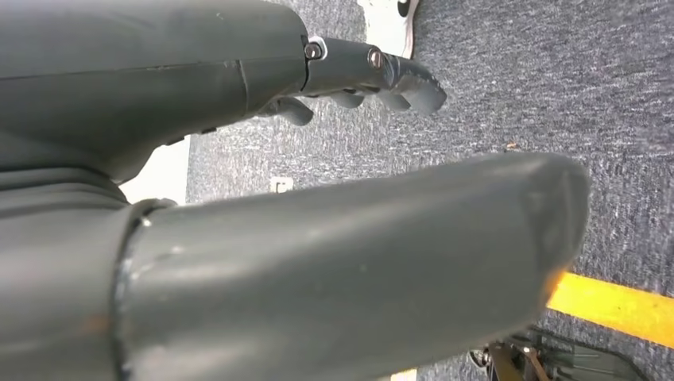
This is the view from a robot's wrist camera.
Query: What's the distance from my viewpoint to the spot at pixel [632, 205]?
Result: 30.1 cm
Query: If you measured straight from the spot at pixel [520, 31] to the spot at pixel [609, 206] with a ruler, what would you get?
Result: 19.7 cm
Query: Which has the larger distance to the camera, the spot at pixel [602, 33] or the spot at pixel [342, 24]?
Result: The spot at pixel [342, 24]
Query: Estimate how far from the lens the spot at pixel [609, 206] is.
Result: 31.2 cm
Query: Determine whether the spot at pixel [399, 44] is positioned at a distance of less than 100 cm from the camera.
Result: Yes
